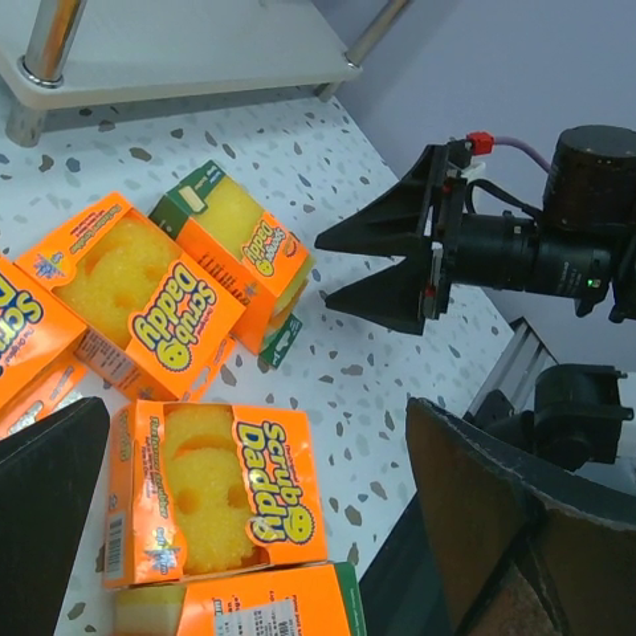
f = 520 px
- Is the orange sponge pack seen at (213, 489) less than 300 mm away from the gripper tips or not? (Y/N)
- Y.
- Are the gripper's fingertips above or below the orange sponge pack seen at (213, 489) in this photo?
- Above.
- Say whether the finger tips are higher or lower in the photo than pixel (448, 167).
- Lower.
